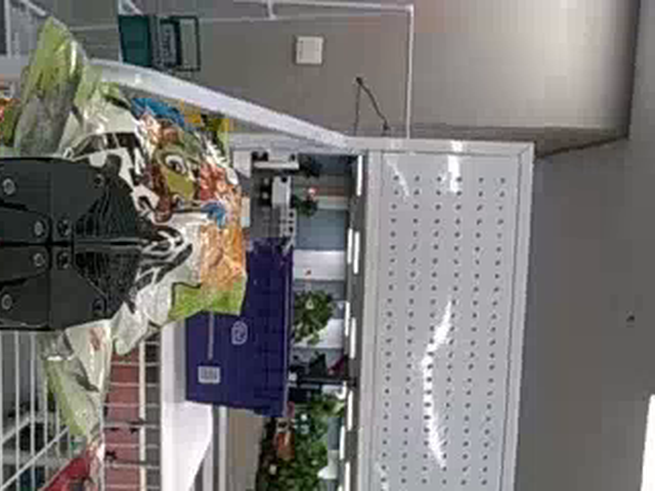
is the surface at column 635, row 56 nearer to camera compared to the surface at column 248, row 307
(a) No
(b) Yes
a
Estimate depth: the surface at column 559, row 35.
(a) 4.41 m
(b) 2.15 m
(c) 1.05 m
b
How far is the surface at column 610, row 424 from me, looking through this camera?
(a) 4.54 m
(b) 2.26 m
b
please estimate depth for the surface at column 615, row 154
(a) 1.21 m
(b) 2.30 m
b
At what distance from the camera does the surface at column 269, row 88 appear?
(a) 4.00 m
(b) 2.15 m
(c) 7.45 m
b
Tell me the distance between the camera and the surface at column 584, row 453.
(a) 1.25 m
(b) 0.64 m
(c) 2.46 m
c
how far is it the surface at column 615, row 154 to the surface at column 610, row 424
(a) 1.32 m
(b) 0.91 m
a
